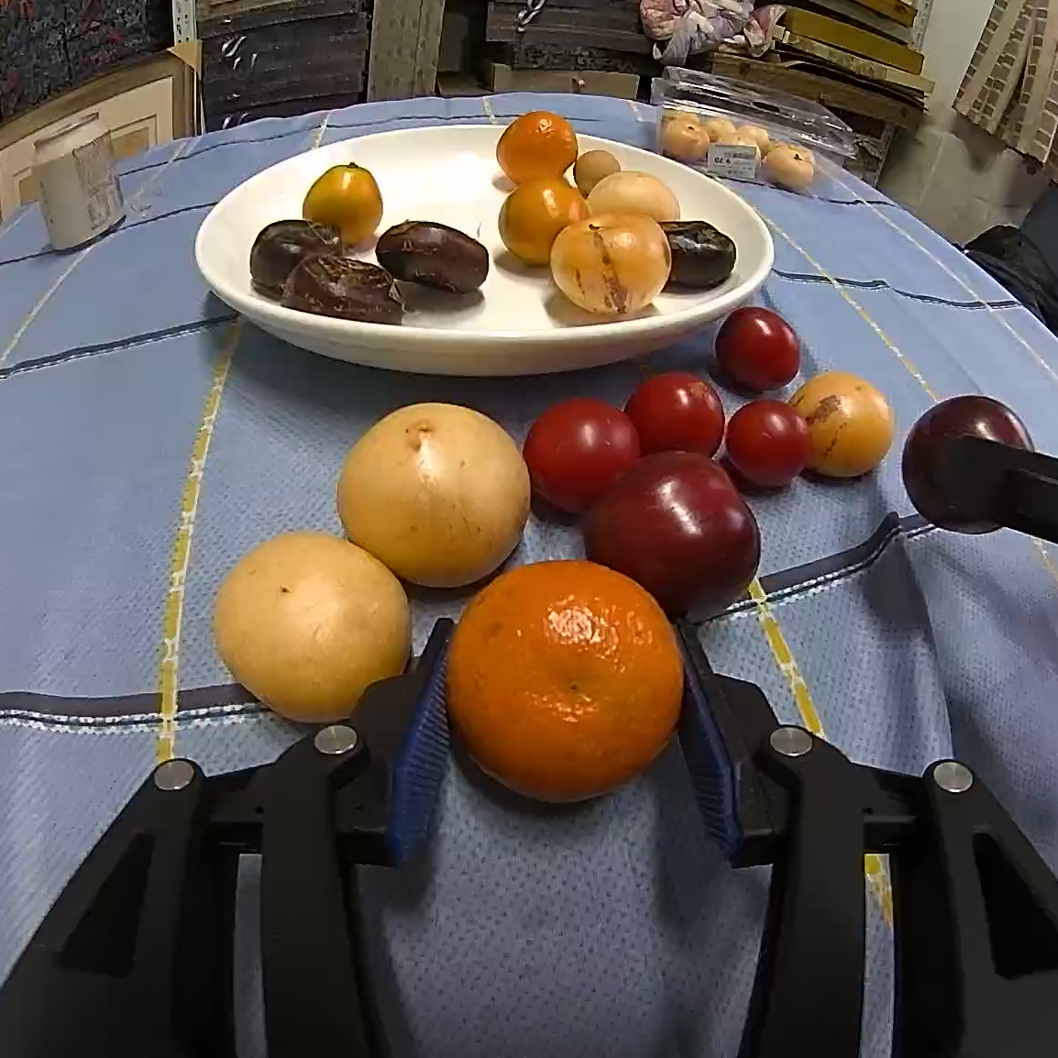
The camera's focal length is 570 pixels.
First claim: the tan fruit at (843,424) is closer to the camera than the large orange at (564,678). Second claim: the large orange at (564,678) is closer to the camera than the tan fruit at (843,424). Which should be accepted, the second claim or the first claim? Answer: the second claim
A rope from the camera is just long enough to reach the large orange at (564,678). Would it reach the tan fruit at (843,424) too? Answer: no
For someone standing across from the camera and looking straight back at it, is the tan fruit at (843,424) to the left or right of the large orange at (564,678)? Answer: left
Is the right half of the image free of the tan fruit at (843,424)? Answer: no
